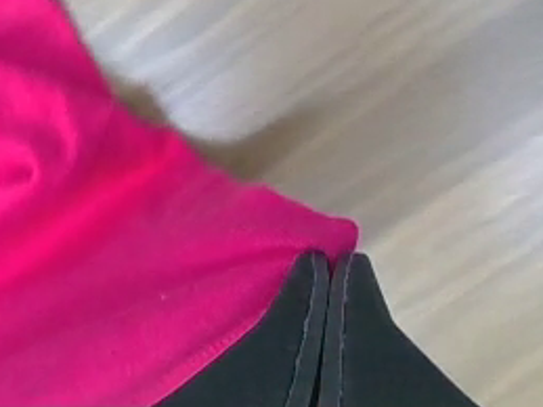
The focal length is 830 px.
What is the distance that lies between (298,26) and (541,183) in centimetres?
9.2

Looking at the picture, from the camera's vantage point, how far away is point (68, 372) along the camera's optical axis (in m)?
0.26

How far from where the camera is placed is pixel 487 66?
0.814 feet

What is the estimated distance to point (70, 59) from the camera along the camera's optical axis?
0.26 m

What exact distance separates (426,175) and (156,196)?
0.09m

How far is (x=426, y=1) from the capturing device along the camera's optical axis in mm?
245

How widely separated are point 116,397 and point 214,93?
0.320ft

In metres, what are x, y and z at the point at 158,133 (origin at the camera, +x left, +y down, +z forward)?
(0.035, -0.022, 0.262)

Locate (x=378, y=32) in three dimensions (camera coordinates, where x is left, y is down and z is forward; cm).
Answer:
(-3.3, -5.2, 24.9)

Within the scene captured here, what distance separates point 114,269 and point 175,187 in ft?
0.10

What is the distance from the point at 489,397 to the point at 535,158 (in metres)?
0.08

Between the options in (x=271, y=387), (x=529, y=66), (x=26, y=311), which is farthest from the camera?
(x=26, y=311)

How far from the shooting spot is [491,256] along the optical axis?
26.4 cm

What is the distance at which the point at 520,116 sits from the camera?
0.25 m

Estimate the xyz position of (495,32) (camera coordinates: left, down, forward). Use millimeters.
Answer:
(-69, -52, 245)

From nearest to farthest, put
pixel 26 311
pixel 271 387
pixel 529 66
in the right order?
pixel 271 387 → pixel 529 66 → pixel 26 311

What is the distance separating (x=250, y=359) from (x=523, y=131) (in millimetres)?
180

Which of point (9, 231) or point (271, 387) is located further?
point (9, 231)

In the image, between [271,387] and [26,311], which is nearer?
[271,387]

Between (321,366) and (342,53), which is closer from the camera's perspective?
(321,366)

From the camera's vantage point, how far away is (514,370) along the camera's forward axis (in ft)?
0.90

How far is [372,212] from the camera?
26.5cm

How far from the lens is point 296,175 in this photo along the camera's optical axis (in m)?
0.26
